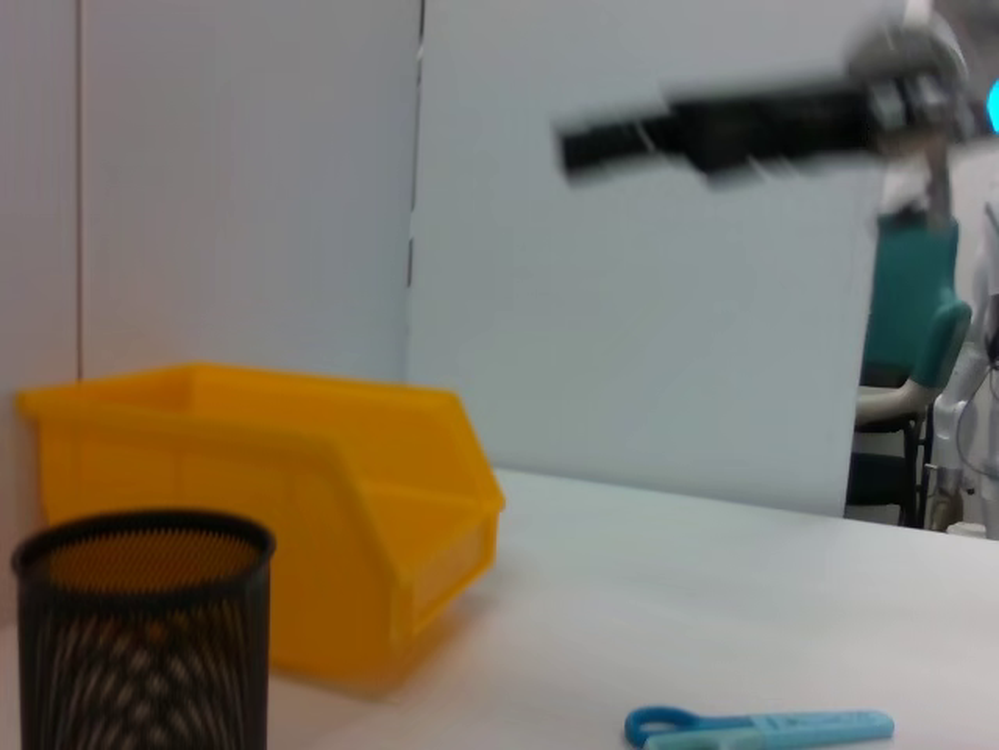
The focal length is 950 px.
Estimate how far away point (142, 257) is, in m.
0.56
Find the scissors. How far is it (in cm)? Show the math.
Location: (767, 725)
Edges: (625, 728), (893, 728)
Size in the image = 893 − 625 = 268 px
Real size ≈ 12.2 cm
Depth = focal length × real size ÷ size in the image = 950 × 12.2 ÷ 268 = 43.2 cm
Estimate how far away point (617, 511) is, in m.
0.76
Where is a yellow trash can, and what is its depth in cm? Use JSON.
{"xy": [314, 517], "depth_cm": 43.1}
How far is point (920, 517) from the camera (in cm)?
218.0
